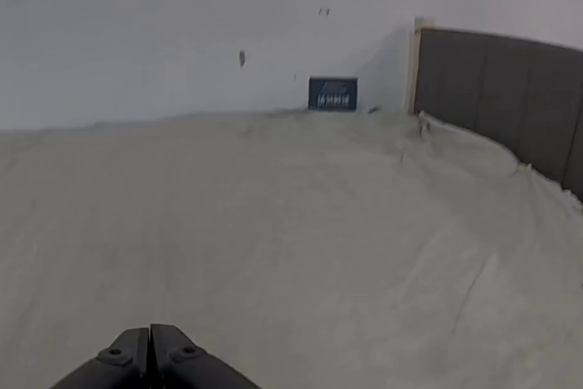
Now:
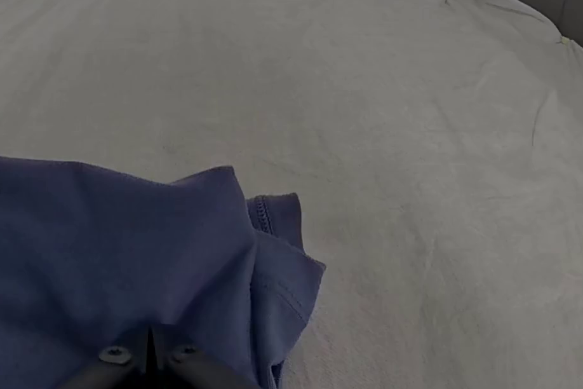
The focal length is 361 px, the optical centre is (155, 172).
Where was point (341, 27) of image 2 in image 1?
[287, 235]
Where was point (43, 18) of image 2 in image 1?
[31, 224]
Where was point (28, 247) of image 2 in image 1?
out of view
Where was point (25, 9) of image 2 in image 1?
[15, 206]
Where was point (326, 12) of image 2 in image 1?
[278, 213]
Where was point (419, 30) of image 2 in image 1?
[364, 217]
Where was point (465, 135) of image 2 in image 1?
[376, 349]
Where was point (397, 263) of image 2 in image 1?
out of view
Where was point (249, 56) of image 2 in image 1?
[197, 289]
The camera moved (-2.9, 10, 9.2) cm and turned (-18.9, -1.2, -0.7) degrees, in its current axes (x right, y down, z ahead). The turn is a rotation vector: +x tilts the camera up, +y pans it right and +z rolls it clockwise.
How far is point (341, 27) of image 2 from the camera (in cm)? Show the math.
In image 1: (287, 235)
Lens distortion: too large to triangulate
Estimated depth ≈ 35.6 cm
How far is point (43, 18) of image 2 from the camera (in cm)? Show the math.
In image 1: (31, 224)
Lens distortion: too large to triangulate
Estimated depth ≈ 41.9 cm
